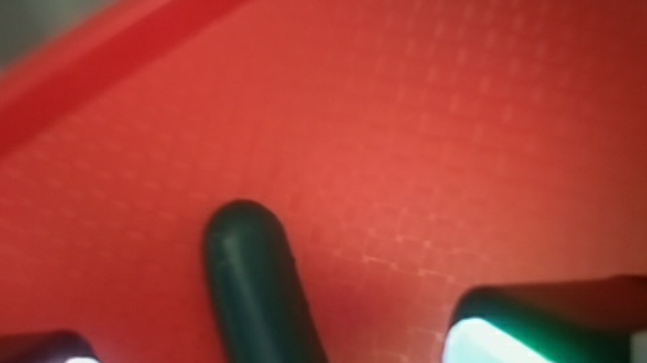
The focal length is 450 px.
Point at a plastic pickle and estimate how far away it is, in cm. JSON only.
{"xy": [270, 338], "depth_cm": 10.8}
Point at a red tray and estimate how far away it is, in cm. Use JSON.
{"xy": [477, 72], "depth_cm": 13.6}
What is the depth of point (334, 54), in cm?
14.1
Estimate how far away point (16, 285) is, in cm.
13.8
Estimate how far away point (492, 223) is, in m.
0.128
